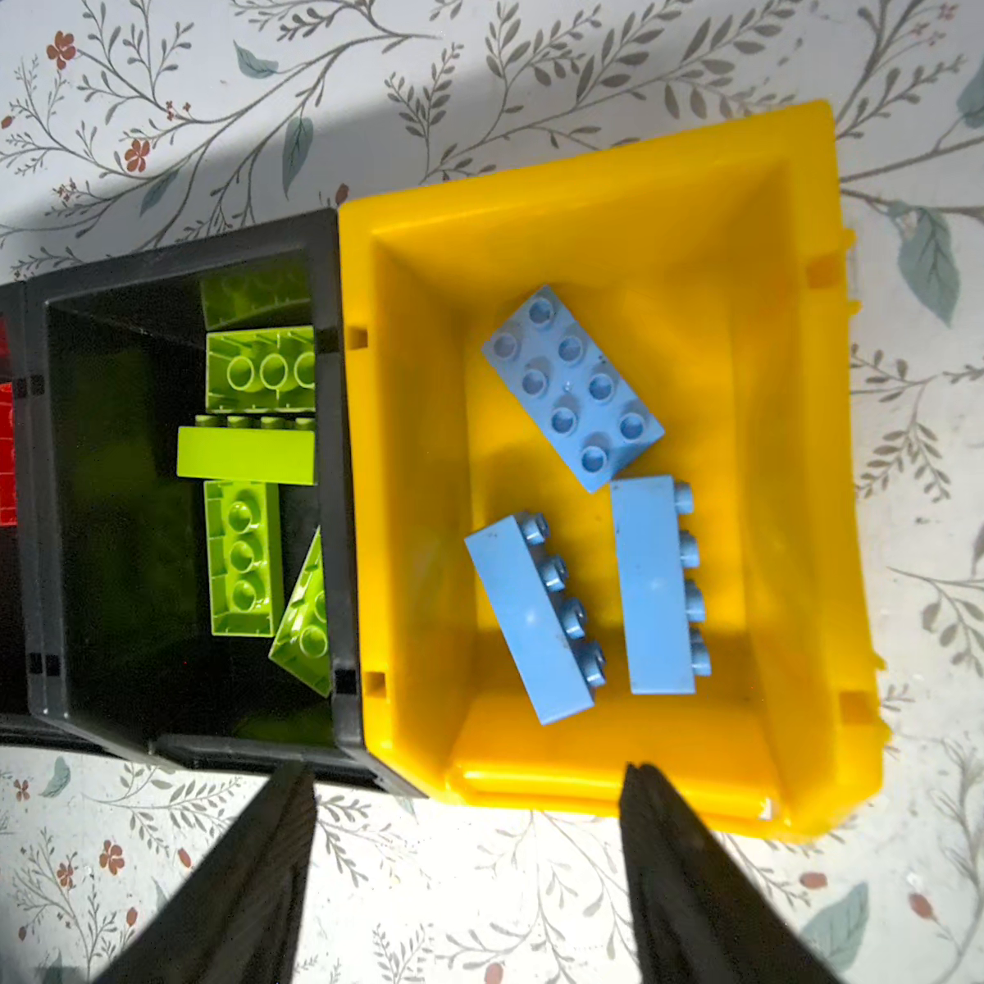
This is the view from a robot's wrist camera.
Work out how the tool tip must move in its own frame to touch the yellow bin at x=792, y=409. Report lengths in inches. Positive means left and down and forward. Answer: [-2.9, -1.8, +2.4]
